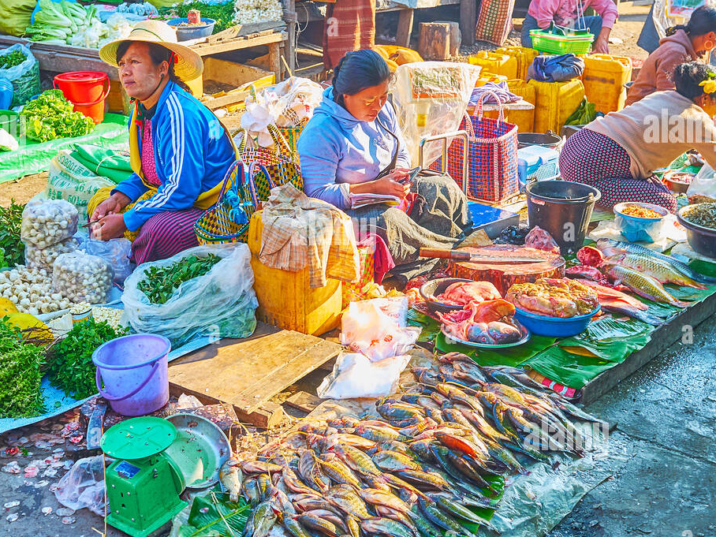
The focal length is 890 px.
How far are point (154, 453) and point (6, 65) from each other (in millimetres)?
5889

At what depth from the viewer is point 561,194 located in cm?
568

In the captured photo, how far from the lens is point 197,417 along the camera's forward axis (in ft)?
11.9

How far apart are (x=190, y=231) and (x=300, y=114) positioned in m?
1.40

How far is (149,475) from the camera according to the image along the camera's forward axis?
3206mm

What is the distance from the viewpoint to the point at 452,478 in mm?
3528

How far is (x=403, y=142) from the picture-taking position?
5413mm

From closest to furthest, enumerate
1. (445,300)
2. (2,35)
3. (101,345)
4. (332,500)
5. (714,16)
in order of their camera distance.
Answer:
(332,500), (101,345), (445,300), (714,16), (2,35)

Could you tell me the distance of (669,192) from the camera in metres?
6.18

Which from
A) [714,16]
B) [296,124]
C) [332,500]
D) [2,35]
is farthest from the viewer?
[2,35]

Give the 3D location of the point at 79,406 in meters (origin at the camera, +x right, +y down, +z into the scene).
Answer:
(-1.25, 0.62, 3.95)

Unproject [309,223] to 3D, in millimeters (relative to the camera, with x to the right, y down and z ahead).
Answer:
(-235, -218, 4312)

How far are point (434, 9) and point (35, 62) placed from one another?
6.57 m

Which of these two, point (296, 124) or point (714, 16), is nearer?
point (296, 124)

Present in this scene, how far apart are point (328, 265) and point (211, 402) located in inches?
38.9

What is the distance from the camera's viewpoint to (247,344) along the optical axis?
4338 mm

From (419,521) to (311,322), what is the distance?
4.94ft

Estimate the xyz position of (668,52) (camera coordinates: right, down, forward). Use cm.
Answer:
(238, -166, 692)

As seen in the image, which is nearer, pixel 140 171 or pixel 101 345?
pixel 101 345

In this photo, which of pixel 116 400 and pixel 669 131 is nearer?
pixel 116 400

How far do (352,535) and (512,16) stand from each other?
11.2 m

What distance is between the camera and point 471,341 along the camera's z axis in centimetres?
445

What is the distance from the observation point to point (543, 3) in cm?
871
